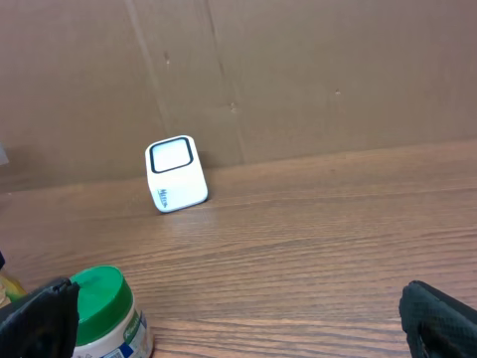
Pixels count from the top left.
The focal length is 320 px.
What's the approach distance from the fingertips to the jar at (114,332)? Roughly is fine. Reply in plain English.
The approach depth from the fingertips to the jar at (114,332) is about 11cm.
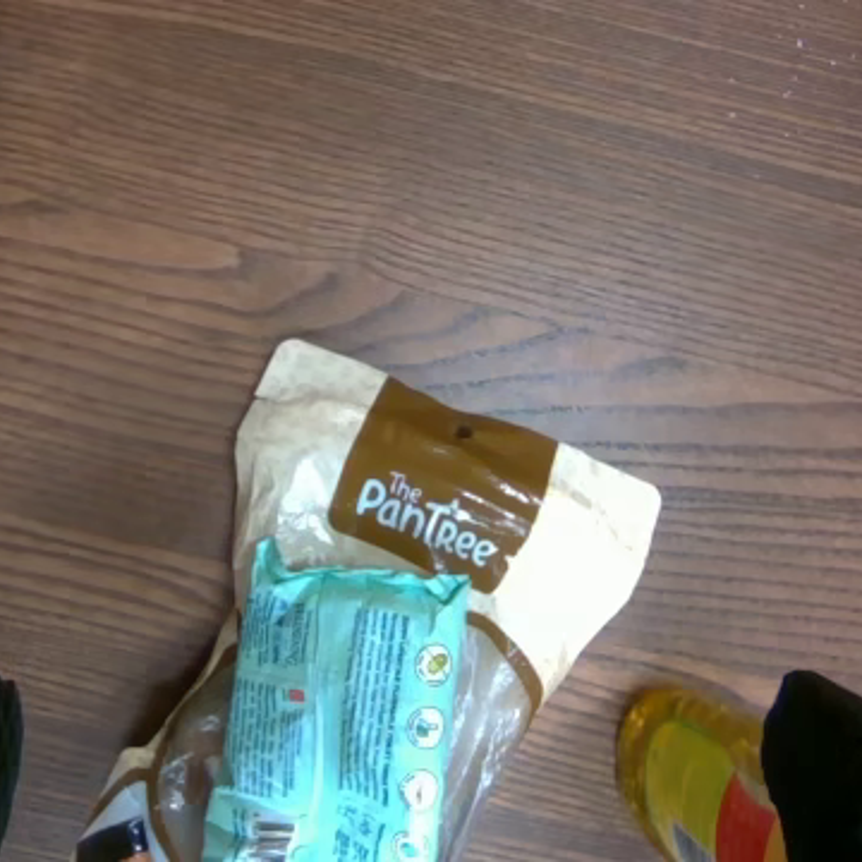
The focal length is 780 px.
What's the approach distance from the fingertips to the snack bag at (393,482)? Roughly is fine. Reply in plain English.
The approach depth from the fingertips to the snack bag at (393,482) is about 17cm.
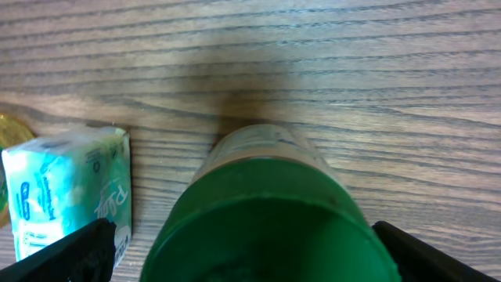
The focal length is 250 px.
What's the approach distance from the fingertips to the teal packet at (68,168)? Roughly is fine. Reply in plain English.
The approach depth from the fingertips to the teal packet at (68,168) is about 1cm.
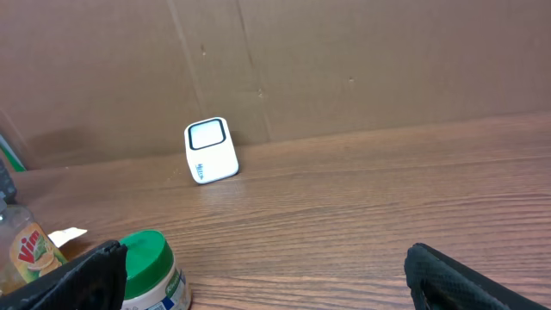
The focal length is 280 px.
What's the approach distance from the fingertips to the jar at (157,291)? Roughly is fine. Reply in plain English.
The approach depth from the fingertips to the jar at (157,291) is about 11cm.
